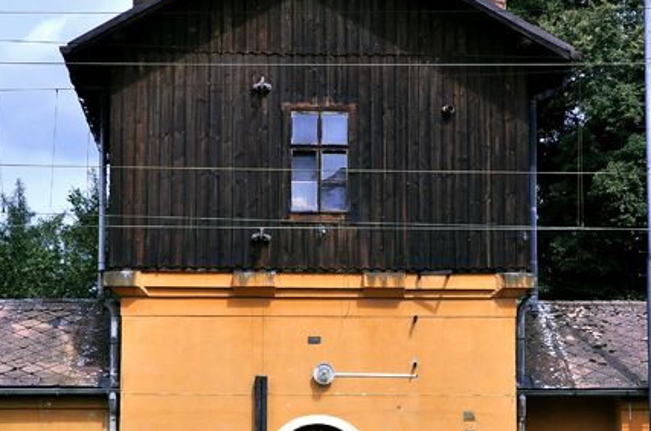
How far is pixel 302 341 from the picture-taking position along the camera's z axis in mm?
17876

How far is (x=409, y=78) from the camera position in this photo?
60.6ft

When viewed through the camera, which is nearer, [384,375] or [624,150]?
[384,375]

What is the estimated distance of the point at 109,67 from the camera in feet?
61.0

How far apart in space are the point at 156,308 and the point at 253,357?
157 cm

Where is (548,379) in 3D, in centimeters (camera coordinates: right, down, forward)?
(336, 248, 1853)

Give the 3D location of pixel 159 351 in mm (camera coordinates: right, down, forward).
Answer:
(-2390, 1953, 17832)

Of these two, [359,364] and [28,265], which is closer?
[359,364]

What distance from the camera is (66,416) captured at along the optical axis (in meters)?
18.3

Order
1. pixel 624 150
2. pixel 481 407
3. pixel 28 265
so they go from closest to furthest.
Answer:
pixel 481 407
pixel 624 150
pixel 28 265

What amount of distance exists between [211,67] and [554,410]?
24.3ft

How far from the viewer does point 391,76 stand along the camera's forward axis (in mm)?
18505

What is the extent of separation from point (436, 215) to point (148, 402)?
4964 mm

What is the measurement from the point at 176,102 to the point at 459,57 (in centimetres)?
426

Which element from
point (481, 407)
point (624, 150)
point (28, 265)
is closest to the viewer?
point (481, 407)

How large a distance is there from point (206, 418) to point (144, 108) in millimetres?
4605

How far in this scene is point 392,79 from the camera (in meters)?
18.5

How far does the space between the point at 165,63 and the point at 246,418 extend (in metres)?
5.34

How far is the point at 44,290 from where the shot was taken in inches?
1525

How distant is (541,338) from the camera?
1988 centimetres

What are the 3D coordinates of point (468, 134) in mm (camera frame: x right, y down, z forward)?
(2122, -1195, 18360)

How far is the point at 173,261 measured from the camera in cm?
1783

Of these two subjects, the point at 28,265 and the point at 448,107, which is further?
the point at 28,265
